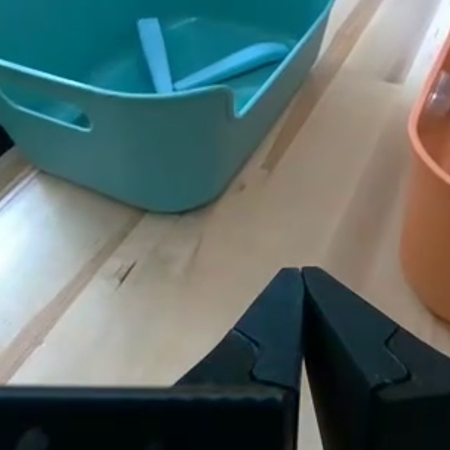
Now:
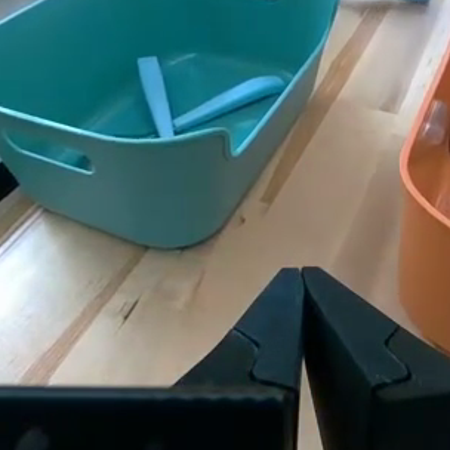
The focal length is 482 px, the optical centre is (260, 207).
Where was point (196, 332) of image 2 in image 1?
[193, 296]
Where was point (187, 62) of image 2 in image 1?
[188, 27]
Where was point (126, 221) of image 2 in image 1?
[124, 182]
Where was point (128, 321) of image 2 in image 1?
[124, 284]
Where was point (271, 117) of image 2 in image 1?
[275, 81]
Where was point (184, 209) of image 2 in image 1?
[183, 171]
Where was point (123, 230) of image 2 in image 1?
[121, 192]
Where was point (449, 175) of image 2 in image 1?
out of view
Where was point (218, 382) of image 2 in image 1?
on the gripper
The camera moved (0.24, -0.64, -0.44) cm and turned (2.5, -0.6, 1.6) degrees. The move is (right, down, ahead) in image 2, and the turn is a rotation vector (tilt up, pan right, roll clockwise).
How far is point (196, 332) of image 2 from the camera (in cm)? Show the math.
Match in image 1: (193, 296)
Lens distortion: small
With the camera's turn undone = (193, 296) rotated by (-2.5, 0.6, -1.6) degrees = (200, 320)
Parallax in y = 320 − 332 = -12 px
Pixels from centre = 320 − 207 = 113 px
Depth = (focal length × move down − pixels from centre × move ahead) ÷ parallax = (482 × (-0.64) − 113 × (-0.44)) ÷ (-12) = (-308.48 − (-49.72)) ÷ (-12) = -258.76 ÷ (-12) = 21.6 cm
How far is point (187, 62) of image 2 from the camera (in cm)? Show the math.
Match in image 1: (188, 27)
Lens distortion: small
With the camera's turn undone = (188, 27) rotated by (-2.5, 0.6, -1.6) degrees = (190, 53)
Parallax in y = 53 − 62 = -9 px, too small to triangulate
Depth ≈ 35.9 cm
